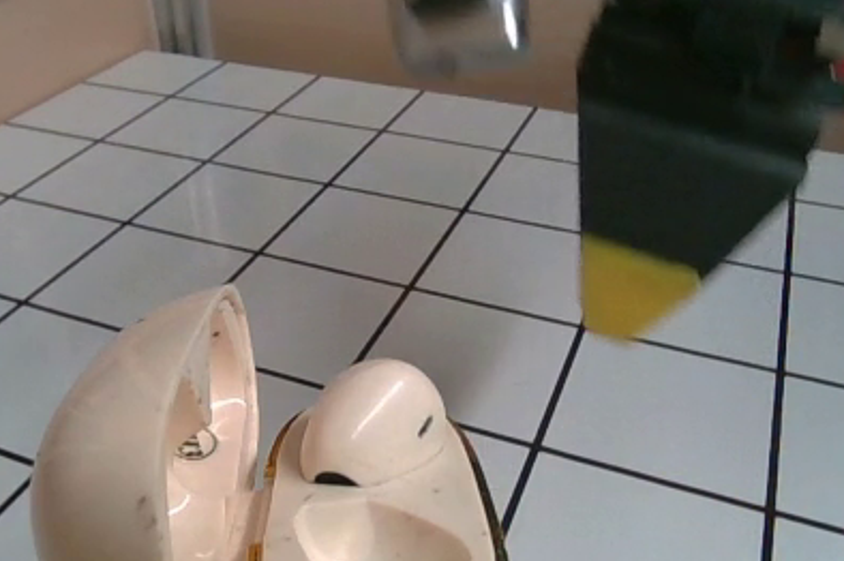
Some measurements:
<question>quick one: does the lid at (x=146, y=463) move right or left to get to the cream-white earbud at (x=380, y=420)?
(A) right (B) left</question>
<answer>(A)</answer>
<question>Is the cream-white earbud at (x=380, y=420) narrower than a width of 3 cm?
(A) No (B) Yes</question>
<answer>(B)</answer>
